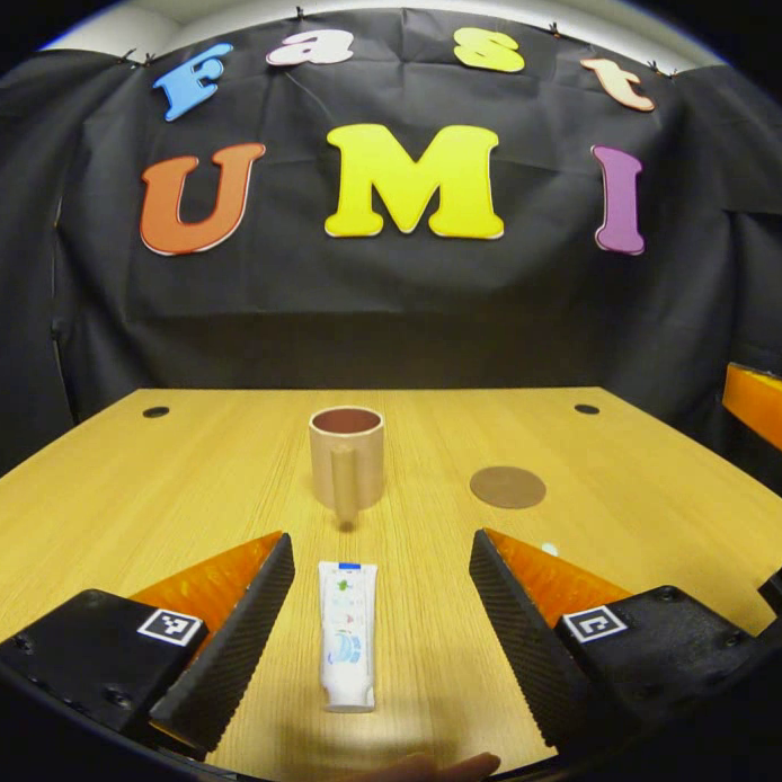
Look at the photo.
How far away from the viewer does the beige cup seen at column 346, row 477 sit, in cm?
About 29.5 centimetres from the camera.
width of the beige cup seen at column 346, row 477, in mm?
It's about 65 millimetres across.
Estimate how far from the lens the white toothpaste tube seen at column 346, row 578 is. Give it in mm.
244 millimetres or so.
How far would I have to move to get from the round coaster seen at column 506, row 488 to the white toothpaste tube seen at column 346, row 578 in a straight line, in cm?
21.2 centimetres
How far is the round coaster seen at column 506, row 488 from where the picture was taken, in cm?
37.1 centimetres or so.
